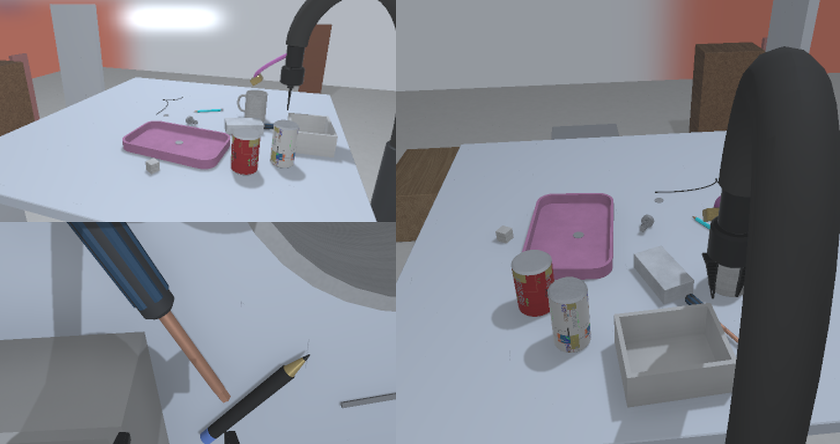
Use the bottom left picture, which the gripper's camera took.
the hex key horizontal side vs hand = right
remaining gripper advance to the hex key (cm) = 7
